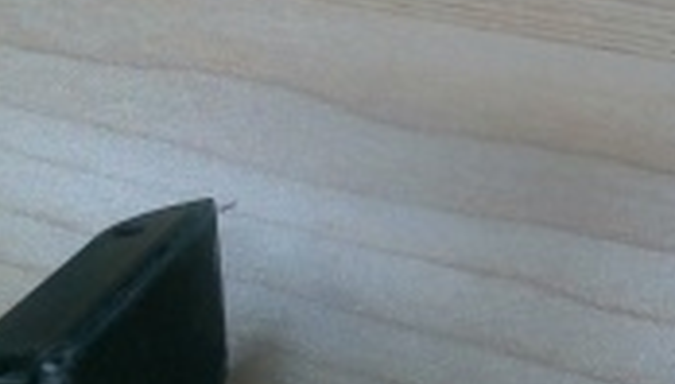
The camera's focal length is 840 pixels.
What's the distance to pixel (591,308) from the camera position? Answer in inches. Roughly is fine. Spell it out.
Four inches
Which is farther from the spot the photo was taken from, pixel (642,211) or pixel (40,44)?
Pixel (40,44)
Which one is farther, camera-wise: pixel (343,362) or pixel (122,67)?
Pixel (122,67)
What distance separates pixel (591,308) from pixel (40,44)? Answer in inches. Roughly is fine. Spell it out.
Four inches
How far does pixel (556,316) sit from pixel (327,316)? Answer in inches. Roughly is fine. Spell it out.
One inch
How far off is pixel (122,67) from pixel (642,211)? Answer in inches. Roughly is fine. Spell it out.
Three inches
